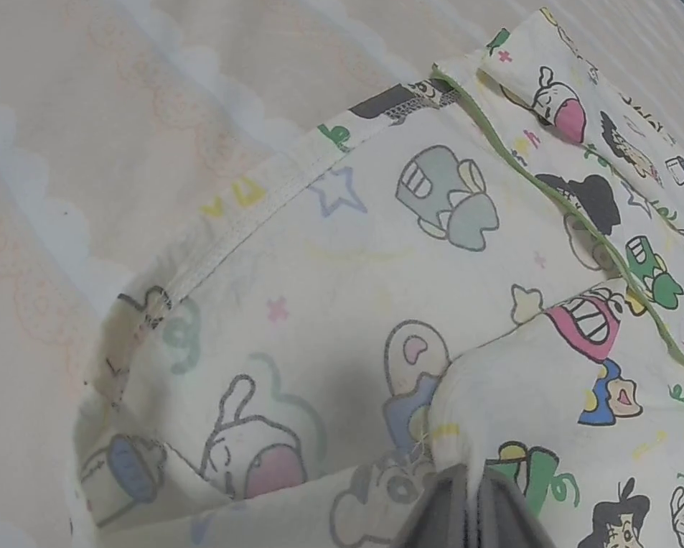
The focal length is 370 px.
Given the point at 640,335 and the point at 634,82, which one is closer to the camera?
the point at 640,335

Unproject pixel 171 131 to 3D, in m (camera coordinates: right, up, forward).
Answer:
(-0.064, 0.051, 0.135)

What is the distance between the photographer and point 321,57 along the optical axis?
6.37 inches

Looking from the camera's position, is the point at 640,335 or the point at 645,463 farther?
the point at 640,335

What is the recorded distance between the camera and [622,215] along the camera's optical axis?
0.535 feet

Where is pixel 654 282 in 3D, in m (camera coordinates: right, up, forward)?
(0.165, -0.004, 0.153)

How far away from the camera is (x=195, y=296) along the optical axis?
0.111m

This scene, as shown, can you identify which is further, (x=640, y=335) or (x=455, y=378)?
(x=640, y=335)

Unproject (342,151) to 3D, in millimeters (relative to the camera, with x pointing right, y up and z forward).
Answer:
(-1, 46, 141)

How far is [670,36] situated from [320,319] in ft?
2.227

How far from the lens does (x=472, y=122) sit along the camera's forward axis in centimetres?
16.3

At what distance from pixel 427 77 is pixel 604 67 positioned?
204mm

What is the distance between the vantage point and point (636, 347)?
0.456ft

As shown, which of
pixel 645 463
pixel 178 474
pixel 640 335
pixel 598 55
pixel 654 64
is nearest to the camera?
pixel 178 474

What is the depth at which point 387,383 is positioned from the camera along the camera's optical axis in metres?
0.113

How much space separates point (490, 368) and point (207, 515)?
9.6 centimetres

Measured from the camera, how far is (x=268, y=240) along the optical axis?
123 millimetres

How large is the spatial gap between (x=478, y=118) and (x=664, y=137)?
0.188m

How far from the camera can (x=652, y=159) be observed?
7.51 inches

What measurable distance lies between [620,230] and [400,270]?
0.129 meters

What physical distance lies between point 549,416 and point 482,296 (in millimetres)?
50

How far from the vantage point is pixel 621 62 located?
25.6 cm

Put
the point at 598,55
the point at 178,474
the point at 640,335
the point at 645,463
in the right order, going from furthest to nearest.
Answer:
the point at 598,55, the point at 640,335, the point at 645,463, the point at 178,474
